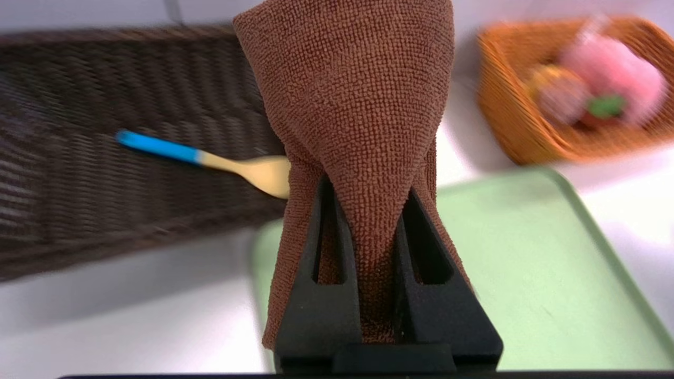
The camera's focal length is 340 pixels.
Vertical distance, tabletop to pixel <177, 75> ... 2.9 inches
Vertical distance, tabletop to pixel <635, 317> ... 0.0 inches
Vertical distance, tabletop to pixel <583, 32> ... 3.0 inches
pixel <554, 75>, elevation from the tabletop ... 2.9 inches
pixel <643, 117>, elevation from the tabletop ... 2.3 inches
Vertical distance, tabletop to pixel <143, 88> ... 2.5 inches
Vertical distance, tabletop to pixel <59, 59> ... 3.9 inches
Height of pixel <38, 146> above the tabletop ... 1.1 inches
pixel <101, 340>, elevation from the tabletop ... 0.0 inches
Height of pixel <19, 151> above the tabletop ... 1.6 inches
